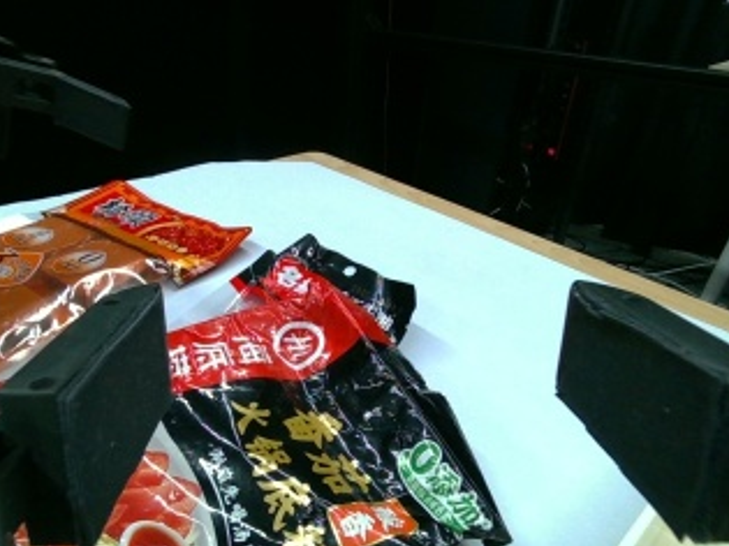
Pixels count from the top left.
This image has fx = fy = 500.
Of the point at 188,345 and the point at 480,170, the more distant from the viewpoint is the point at 480,170.
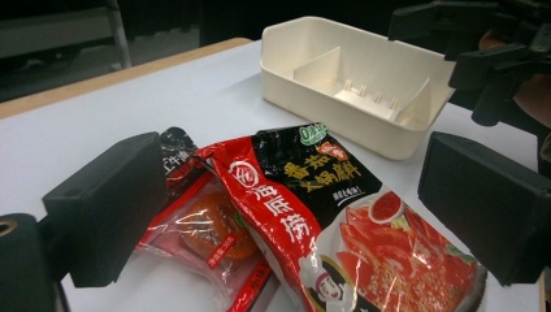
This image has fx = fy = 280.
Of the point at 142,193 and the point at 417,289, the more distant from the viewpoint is the point at 417,289.
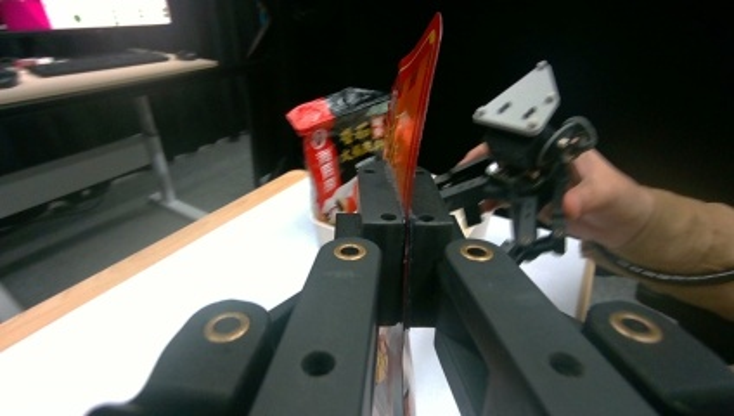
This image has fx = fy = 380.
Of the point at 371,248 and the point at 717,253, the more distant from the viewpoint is the point at 717,253.
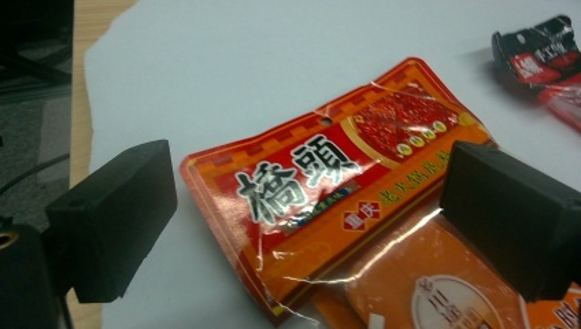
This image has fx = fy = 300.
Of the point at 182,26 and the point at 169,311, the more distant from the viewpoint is the point at 182,26.
